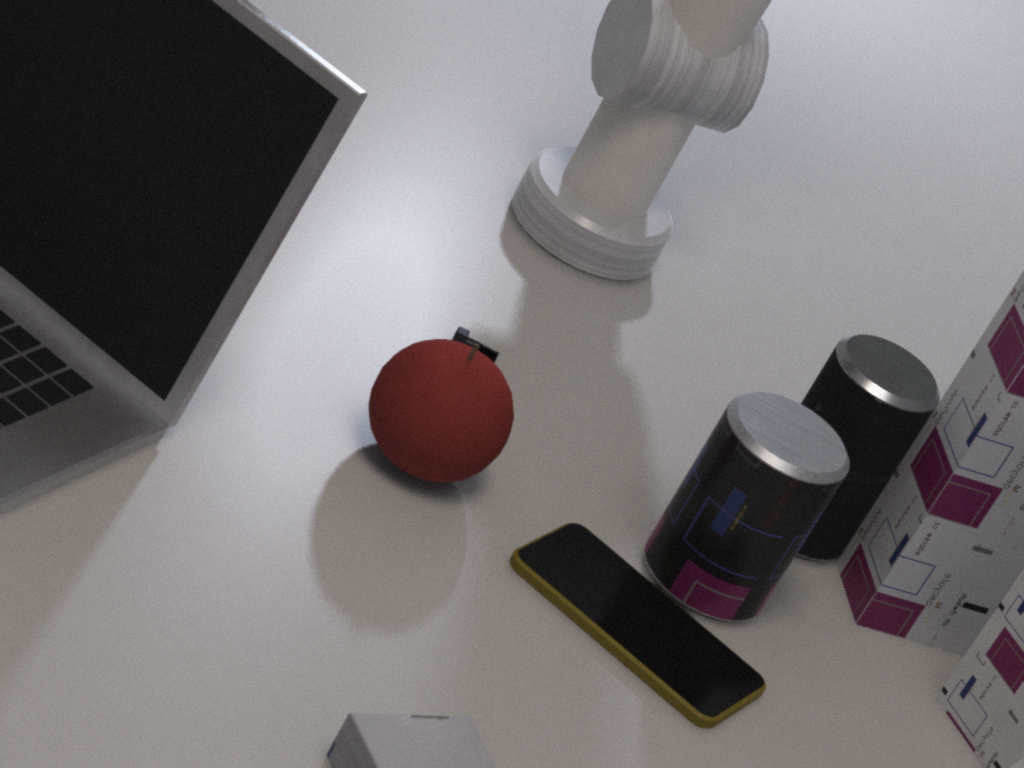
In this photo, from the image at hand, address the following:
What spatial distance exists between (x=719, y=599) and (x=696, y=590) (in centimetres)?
1.3

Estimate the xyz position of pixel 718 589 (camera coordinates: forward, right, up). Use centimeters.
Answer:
(186.8, 11.2, -11.1)

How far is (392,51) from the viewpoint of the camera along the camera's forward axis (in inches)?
88.74

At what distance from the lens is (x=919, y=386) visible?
1935 millimetres

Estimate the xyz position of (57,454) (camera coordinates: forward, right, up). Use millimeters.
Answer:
(1718, -227, -35)

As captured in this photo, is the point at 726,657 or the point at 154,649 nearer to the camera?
the point at 154,649

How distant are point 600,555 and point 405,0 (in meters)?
0.585

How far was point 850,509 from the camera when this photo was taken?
195.5 centimetres

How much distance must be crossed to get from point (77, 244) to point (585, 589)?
12.81 inches

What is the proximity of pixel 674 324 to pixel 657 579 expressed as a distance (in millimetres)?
286

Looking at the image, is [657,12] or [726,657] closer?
[726,657]

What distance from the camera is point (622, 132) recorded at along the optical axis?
2100 millimetres

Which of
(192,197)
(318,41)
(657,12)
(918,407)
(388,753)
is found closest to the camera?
(388,753)

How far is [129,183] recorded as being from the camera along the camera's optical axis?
177.1 centimetres

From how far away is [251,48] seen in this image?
5.669 feet

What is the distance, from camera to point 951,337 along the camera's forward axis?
228.2cm

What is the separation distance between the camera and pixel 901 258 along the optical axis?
2343 millimetres
